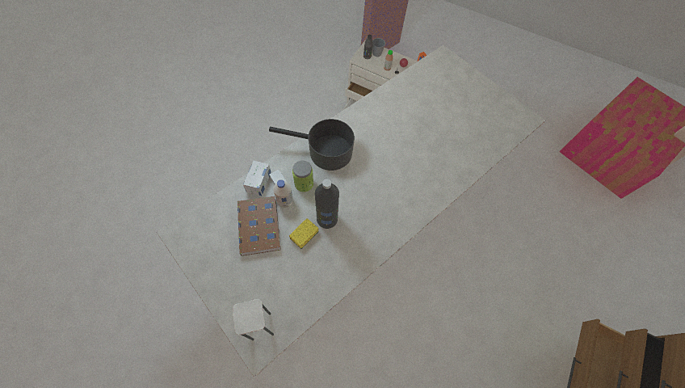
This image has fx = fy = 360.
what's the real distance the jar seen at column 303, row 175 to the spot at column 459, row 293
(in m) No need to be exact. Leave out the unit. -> 1.3
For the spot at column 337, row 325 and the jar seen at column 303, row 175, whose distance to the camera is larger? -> spot at column 337, row 325
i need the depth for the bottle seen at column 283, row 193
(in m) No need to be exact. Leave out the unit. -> 1.4
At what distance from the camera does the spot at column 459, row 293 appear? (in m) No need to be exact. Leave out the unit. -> 2.1
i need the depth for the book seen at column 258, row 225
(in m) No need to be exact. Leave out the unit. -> 1.4
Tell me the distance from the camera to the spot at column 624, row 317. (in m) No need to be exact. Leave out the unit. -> 2.1
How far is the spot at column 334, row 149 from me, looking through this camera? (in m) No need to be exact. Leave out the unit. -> 1.6
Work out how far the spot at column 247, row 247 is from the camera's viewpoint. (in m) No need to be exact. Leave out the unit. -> 1.4
